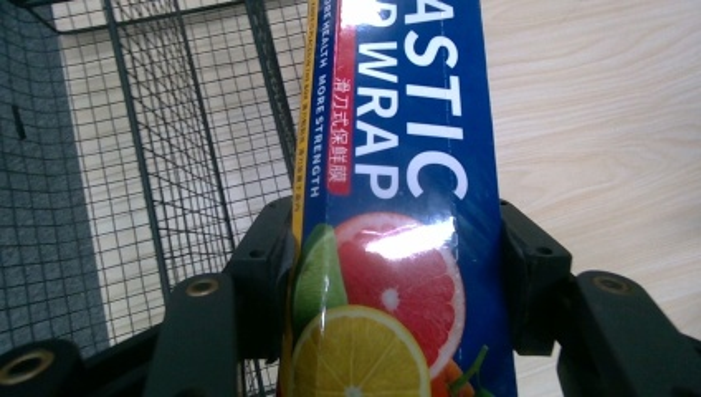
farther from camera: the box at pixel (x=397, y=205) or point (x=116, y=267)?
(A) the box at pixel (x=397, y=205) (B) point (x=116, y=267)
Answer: (B)
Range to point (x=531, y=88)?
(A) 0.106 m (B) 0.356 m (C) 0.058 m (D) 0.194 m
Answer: (B)
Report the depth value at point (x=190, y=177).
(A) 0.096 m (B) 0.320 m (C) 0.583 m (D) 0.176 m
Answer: (B)
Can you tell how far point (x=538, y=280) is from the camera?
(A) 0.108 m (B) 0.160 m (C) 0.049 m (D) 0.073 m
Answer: (D)
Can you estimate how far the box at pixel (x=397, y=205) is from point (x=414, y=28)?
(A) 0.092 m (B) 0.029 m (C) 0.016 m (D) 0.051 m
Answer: (D)
